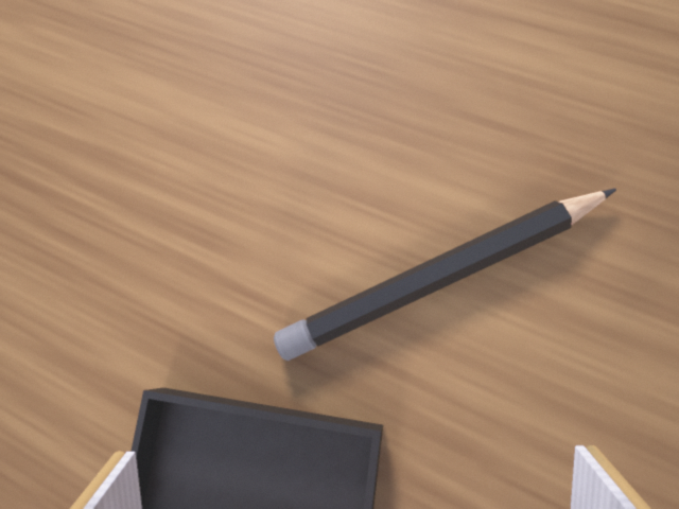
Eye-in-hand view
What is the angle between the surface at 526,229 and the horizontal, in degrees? 0
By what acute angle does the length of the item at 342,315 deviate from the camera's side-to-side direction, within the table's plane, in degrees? 24
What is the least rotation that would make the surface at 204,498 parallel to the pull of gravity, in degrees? 90
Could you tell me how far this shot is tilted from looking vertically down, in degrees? 15
